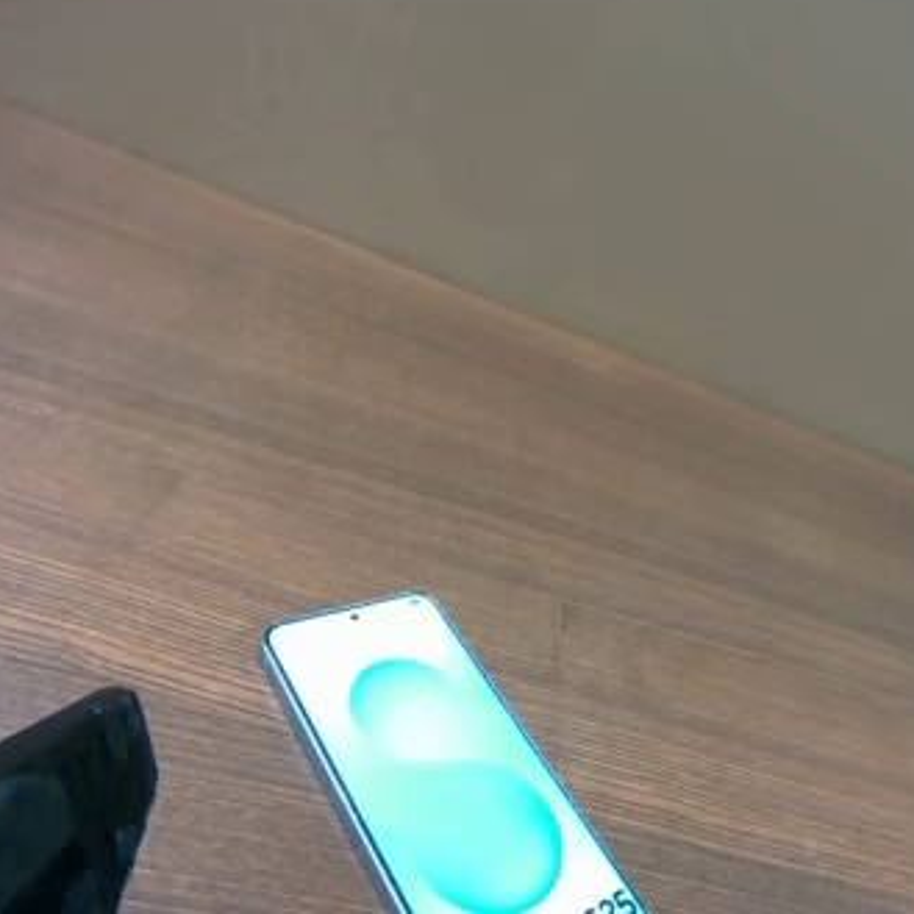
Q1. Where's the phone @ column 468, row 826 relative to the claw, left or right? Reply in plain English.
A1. To bring the tool in line with the phone @ column 468, row 826, nudge it left.

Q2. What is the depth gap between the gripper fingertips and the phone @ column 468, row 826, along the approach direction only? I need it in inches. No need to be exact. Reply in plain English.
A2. The fingertips would come level with the phone @ column 468, row 826 after a forward move of 5 inches.

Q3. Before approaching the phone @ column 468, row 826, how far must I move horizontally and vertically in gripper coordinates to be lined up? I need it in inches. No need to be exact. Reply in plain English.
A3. Aligning the claw with the phone @ column 468, row 826 in the tool frame takes 2 inches to the left and 6 inches down.

